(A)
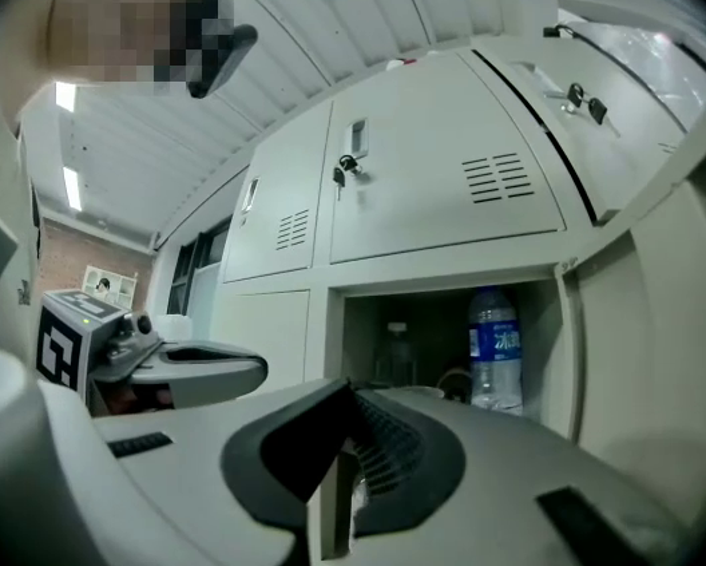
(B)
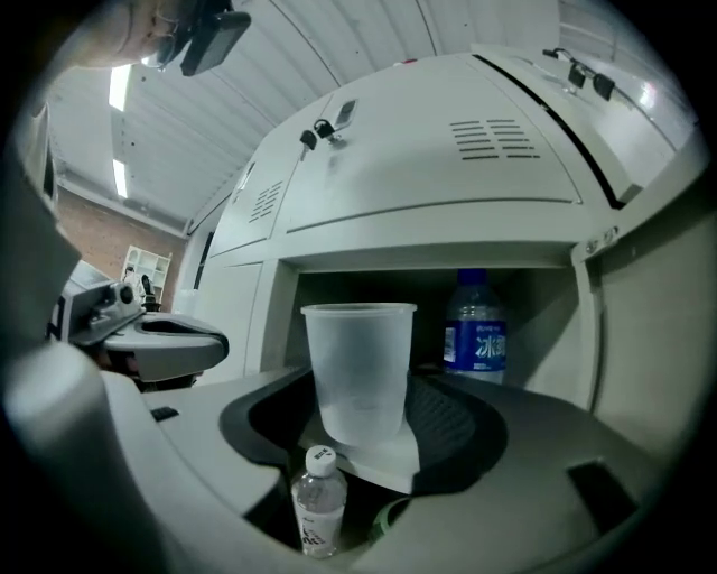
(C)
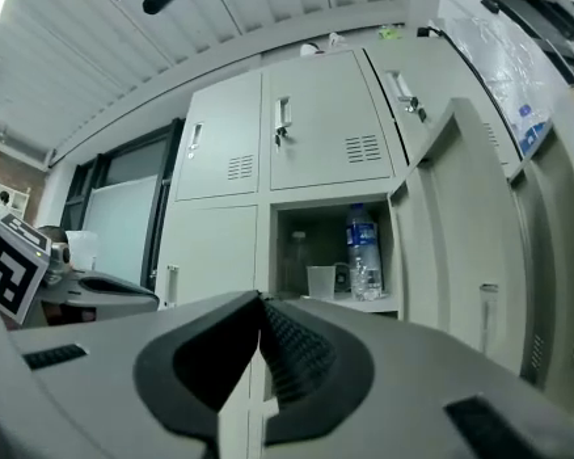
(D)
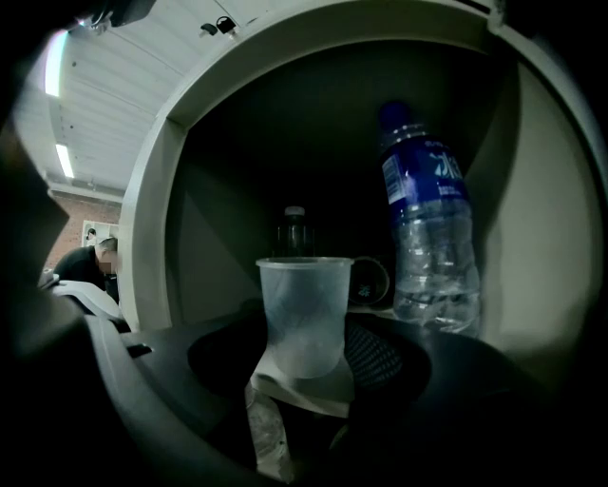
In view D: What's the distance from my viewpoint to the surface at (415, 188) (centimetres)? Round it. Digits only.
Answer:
7
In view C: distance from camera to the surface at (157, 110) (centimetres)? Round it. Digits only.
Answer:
145
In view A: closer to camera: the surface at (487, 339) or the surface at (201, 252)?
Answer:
surface at (487, 339)
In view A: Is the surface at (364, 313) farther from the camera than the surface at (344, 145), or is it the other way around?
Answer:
surface at (364, 313)
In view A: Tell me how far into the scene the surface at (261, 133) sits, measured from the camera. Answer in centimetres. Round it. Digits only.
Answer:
140
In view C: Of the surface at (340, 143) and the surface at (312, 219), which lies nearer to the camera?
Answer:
surface at (340, 143)
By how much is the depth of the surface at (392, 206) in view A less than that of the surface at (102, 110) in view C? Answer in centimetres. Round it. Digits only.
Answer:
128
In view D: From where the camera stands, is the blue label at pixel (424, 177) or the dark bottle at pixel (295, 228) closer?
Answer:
blue label
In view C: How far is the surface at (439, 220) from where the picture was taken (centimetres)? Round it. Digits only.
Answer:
21
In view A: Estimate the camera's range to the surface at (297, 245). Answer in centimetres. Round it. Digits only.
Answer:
29
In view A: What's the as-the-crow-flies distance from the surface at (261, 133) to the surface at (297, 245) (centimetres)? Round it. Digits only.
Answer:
179
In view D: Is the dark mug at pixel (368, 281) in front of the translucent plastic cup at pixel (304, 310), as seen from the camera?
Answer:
no
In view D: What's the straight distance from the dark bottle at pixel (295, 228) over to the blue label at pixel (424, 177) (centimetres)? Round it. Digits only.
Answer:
21
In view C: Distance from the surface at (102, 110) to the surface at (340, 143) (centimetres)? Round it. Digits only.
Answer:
287
